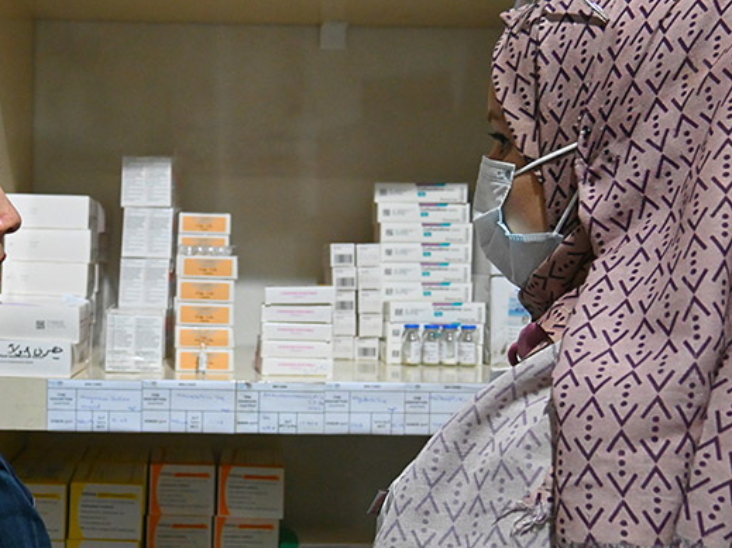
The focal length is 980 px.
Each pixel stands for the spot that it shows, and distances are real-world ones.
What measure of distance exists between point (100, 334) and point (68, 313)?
1.37ft

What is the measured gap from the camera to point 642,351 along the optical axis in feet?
2.87

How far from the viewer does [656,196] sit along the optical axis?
3.12 ft

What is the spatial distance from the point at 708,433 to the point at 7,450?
53.4 inches

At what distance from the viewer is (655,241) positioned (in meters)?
0.93

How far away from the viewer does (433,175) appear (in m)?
2.09

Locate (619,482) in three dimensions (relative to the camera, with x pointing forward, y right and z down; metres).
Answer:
(0.86, 0.22, 0.18)

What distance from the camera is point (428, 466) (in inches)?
38.5

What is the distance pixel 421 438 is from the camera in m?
2.11

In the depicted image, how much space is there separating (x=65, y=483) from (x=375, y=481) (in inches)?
27.4

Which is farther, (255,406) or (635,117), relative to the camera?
(255,406)

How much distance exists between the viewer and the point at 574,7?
3.50 ft

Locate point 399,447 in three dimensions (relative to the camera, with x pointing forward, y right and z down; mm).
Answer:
(2086, 71, 369)

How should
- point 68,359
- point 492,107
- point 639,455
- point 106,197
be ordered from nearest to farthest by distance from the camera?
point 639,455, point 492,107, point 68,359, point 106,197

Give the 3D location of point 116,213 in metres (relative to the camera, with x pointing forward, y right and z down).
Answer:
(2.03, -0.52, -0.13)

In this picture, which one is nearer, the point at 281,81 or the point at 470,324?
the point at 470,324

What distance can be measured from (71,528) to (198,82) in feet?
3.08

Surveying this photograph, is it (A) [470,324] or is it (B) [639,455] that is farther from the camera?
(A) [470,324]

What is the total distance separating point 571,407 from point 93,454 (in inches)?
48.9

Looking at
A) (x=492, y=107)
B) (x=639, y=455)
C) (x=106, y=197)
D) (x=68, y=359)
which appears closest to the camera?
(x=639, y=455)

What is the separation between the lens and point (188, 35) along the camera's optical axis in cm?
202

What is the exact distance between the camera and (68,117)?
78.6 inches

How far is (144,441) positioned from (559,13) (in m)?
1.33
